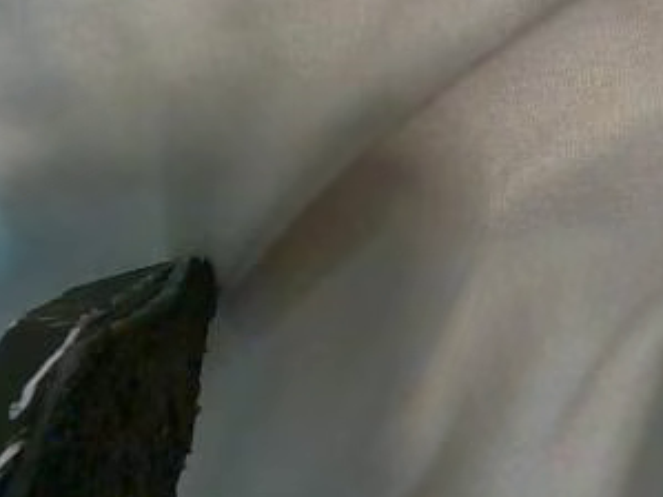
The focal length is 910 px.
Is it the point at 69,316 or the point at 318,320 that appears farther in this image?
the point at 318,320

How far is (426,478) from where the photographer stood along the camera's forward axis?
0.12 meters

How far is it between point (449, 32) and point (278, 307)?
0.149ft

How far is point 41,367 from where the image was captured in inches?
2.95

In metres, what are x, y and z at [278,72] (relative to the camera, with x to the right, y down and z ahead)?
(-0.005, -0.018, 0.093)

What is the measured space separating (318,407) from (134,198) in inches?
1.46

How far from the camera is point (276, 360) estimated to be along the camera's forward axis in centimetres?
12.0

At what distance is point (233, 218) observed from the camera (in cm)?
10.3

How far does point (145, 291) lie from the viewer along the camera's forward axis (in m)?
0.09

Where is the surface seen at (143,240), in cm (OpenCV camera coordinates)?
(-2.2, -0.1, 10.8)

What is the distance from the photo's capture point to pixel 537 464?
11.7cm

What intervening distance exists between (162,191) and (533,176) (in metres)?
0.04

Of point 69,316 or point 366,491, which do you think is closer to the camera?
point 69,316

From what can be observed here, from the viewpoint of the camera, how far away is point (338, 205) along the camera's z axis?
0.348 ft

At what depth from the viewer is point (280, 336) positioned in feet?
0.39

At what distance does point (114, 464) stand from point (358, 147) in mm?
40

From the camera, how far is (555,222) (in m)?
0.10

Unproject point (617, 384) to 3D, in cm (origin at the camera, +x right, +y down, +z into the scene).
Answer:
(3.6, 1.7, 11.1)
